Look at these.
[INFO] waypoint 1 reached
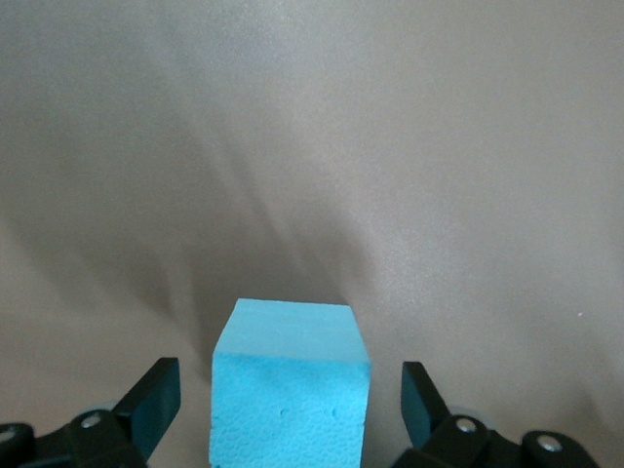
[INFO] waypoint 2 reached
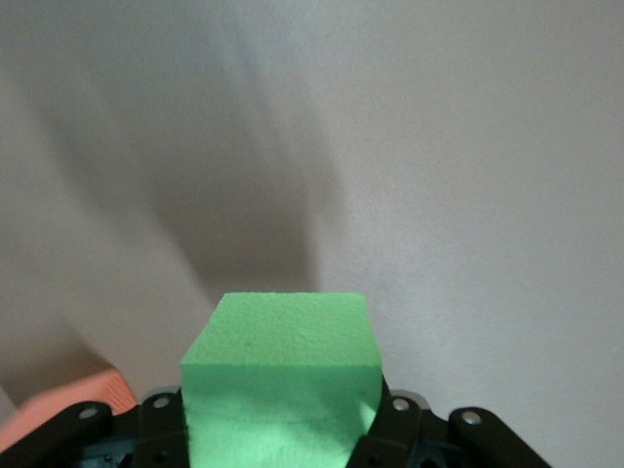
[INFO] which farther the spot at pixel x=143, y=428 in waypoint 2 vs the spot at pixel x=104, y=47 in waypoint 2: spot at pixel x=104, y=47 in waypoint 2
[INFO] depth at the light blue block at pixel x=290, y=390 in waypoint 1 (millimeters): 131
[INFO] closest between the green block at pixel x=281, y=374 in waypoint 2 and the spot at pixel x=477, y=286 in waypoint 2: green block at pixel x=281, y=374 in waypoint 2
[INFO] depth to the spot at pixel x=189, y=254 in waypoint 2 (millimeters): 223
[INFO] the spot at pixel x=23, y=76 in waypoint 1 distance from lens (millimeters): 173
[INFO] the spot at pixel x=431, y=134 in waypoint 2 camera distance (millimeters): 209
